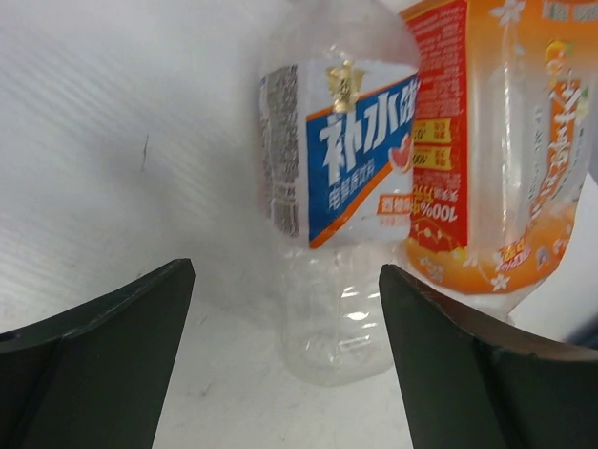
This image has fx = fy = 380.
Could you figure out which of point <128, 390> and the wide orange bottle near <500, 138> is farther away?
=> The wide orange bottle near <500, 138> is further.
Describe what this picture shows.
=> Two dark gripper fingers are open near a clear bottle with a blue and white label, which lies beside an orange-labelled bottle on a pale surface.
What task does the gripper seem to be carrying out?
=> Picking up a bottle
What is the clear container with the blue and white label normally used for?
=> Holding a drink
Could you figure out which of point <103, 215> and point <463, 382> is farther away?
=> Point <103, 215> is further.
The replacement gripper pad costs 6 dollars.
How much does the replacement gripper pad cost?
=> 6 dollars
What depth would a depth sensor at the camera report for point <290, 200>? Round it.
=> 0.15 meters.
Which is further into the scene, point <91, 206> or point <66, 317>?
=> Point <91, 206> is further.
